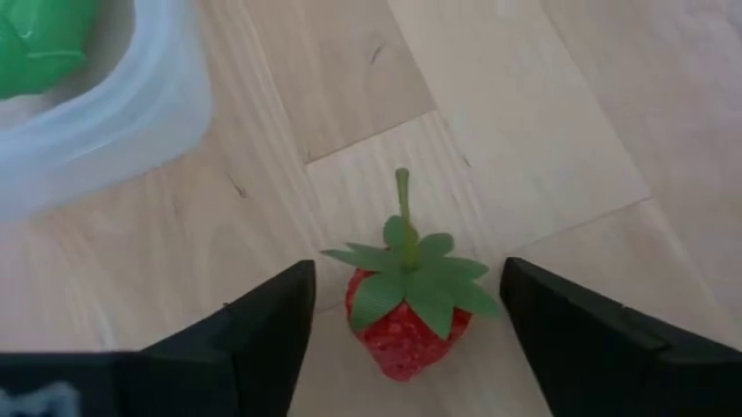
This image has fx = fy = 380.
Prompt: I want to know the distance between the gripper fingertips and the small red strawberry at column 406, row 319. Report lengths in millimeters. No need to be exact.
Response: 29 millimetres

